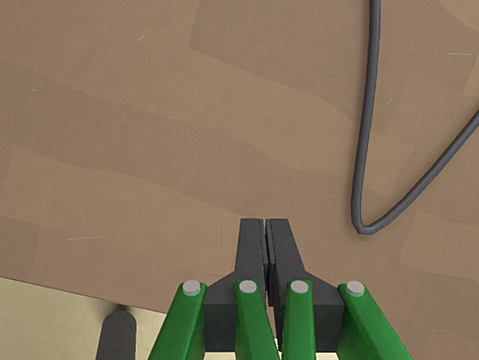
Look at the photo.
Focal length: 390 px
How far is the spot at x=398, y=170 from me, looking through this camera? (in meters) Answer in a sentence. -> From the viewpoint of this photo, the spot at x=398, y=170 is 0.264m away.
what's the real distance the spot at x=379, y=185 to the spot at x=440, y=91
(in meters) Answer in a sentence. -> The 3D distance between the spot at x=379, y=185 and the spot at x=440, y=91 comes to 0.074m.
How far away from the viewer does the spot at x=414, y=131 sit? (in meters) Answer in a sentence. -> The photo places the spot at x=414, y=131 at a depth of 0.262m.
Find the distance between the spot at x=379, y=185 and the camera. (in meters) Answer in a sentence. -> Seen from the camera, the spot at x=379, y=185 lies at a depth of 0.262m.
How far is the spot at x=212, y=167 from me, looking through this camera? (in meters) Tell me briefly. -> The depth of the spot at x=212, y=167 is 0.234m.
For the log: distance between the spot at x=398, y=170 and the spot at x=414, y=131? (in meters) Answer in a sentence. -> A string stretched from the spot at x=398, y=170 to the spot at x=414, y=131 would measure 0.028m.
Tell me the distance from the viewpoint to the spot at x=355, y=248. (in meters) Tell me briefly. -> The depth of the spot at x=355, y=248 is 0.266m.
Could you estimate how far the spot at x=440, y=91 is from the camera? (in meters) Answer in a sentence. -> The estimated depth of the spot at x=440, y=91 from the camera is 0.261m.
